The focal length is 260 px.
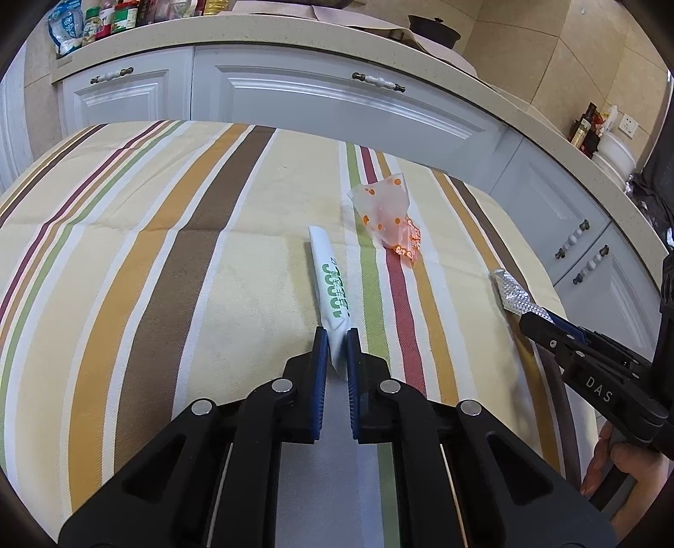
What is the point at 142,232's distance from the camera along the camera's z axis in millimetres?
144

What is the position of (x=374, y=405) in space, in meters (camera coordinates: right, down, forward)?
(0.011, 0.040, 0.071)

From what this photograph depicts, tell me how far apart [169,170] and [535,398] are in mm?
370

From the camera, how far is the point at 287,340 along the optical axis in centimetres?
12.8

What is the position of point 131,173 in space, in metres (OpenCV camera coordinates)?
(-0.204, -0.097, 0.182)

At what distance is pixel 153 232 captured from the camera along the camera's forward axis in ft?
0.48

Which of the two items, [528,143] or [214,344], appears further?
[528,143]

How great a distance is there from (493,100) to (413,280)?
2.043ft

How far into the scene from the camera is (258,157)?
0.24m

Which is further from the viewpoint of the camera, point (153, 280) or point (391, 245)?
point (391, 245)

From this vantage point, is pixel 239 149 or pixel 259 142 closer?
pixel 239 149

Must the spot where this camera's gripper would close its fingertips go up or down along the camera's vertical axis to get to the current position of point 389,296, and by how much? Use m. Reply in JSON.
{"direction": "up", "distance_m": 0.019}

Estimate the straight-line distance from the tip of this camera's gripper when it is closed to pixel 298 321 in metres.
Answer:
0.02

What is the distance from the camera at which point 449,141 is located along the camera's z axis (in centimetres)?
57.7

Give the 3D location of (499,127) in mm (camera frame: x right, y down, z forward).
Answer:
(451, -404, 541)

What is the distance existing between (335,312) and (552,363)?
205mm

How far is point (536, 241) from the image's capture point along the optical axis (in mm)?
506

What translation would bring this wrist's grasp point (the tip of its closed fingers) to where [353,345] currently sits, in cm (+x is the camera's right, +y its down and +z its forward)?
(0.7, -0.4, -2.5)

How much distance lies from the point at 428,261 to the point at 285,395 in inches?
6.37

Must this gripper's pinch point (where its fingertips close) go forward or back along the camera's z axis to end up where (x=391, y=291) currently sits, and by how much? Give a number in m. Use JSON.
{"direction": "forward", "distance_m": 0.037}

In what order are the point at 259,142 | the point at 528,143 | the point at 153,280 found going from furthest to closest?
the point at 528,143 → the point at 259,142 → the point at 153,280

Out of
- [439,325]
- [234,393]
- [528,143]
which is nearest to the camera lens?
[234,393]

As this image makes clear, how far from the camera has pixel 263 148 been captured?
258 millimetres

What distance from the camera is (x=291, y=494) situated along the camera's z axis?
80mm

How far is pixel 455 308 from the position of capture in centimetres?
17.3

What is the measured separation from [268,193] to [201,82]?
42.8 centimetres

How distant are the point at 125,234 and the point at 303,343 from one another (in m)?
0.15
